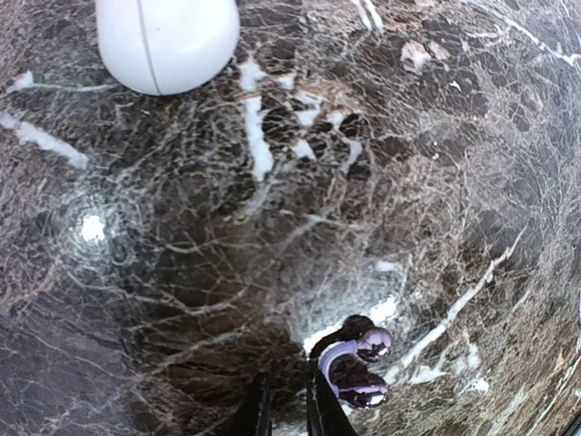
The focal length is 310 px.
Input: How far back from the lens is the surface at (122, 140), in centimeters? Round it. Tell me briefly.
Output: Looks like 8cm.
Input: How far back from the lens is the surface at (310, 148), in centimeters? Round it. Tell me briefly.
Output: Looks like 10cm.
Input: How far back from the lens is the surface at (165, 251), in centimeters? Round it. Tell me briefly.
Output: Looks like 9cm.
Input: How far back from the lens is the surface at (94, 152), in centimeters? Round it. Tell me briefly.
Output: Looks like 8cm.
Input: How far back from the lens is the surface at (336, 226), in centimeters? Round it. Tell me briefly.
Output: Looks like 10cm.
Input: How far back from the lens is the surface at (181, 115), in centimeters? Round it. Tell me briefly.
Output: Looks like 9cm.
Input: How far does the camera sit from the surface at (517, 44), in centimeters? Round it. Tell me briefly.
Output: Close to 12cm.
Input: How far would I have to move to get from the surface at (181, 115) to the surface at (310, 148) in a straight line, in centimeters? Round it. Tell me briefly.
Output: About 4cm apart.
